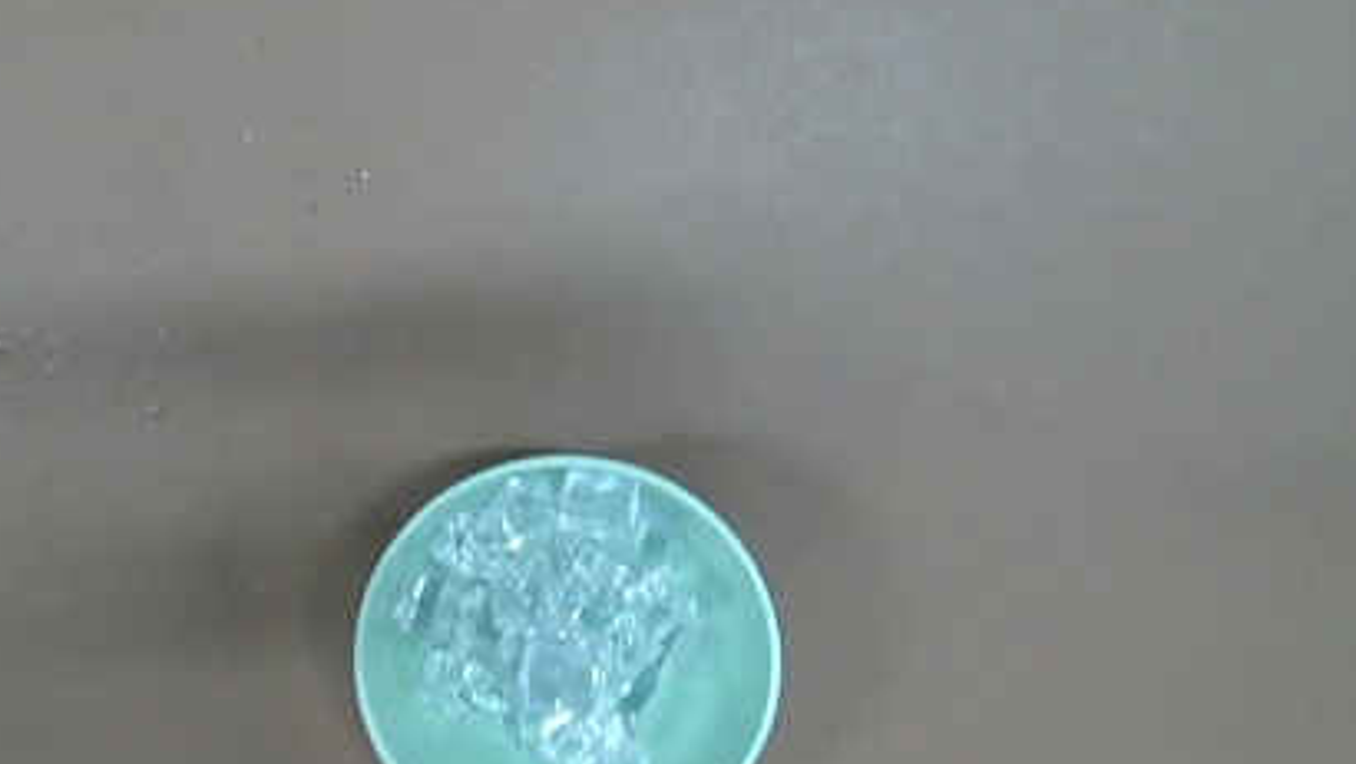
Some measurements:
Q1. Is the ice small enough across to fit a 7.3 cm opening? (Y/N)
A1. N

